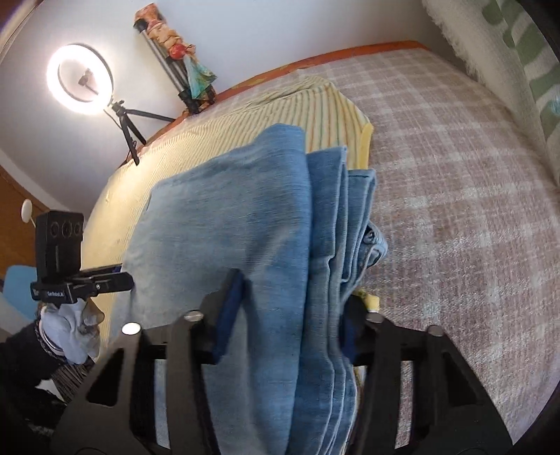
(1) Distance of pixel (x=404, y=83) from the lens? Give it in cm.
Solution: 20.8 centimetres
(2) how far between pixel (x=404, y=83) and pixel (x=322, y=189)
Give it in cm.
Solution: 23.9 centimetres
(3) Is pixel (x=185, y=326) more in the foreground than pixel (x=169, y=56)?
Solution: yes
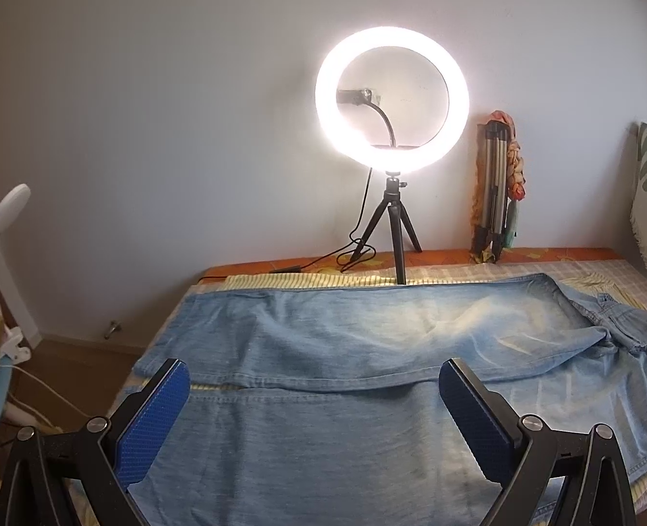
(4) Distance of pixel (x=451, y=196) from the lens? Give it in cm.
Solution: 55.4 centimetres
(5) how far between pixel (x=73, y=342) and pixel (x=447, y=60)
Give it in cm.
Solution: 149.8 centimetres
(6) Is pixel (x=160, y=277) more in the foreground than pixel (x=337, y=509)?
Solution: no
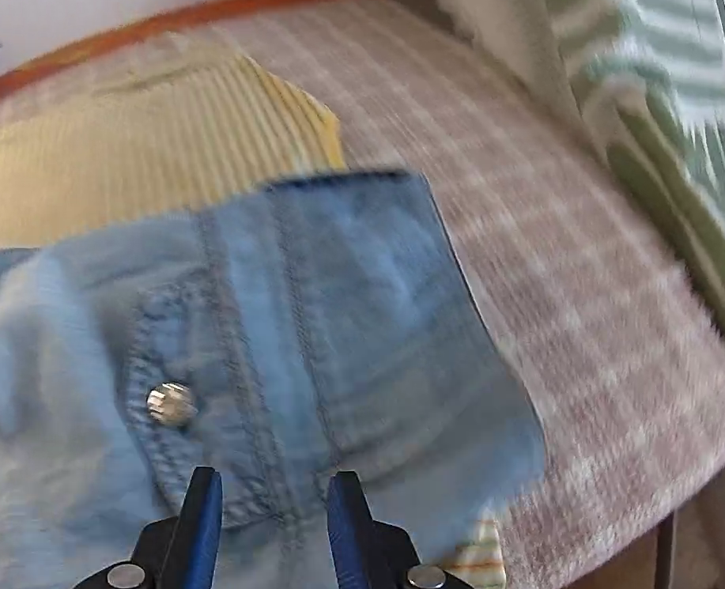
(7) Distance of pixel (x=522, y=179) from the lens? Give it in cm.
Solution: 35.2 centimetres
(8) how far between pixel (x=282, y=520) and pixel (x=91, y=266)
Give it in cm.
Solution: 16.3 centimetres
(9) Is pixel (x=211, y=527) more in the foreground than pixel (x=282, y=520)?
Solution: yes
